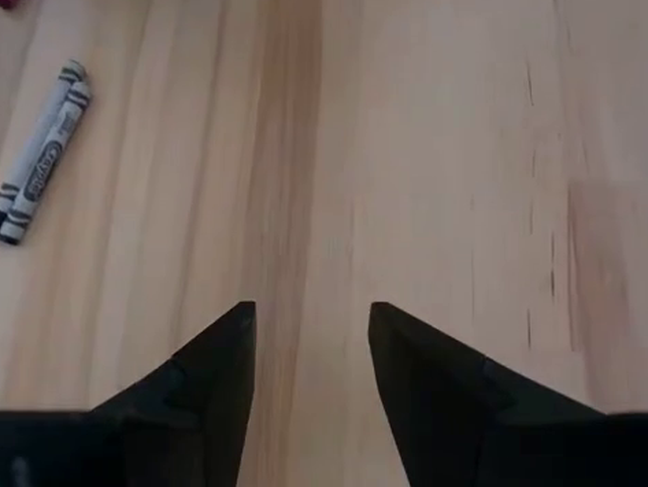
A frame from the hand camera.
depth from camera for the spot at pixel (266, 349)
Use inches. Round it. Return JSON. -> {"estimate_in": 7}
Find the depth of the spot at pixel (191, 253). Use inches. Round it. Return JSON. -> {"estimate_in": 7}
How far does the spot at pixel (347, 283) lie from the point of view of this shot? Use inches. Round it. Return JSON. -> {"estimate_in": 7}
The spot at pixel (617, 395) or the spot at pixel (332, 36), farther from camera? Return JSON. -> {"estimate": "spot at pixel (332, 36)"}
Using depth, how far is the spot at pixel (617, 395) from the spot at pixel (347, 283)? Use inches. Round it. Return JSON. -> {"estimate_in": 4}
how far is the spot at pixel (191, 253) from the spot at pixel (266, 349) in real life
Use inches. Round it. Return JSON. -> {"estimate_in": 2}
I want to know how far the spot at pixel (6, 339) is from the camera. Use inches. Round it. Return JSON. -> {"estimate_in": 7}
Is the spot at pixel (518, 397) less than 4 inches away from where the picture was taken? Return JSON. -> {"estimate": true}
